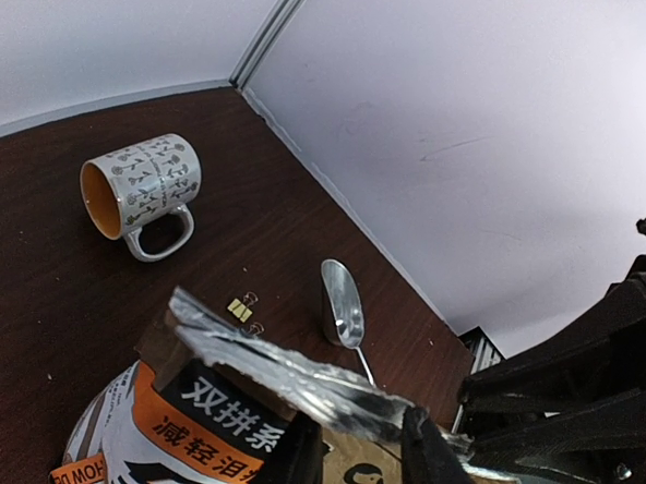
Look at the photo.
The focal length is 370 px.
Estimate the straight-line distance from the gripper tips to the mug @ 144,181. 32.8 cm
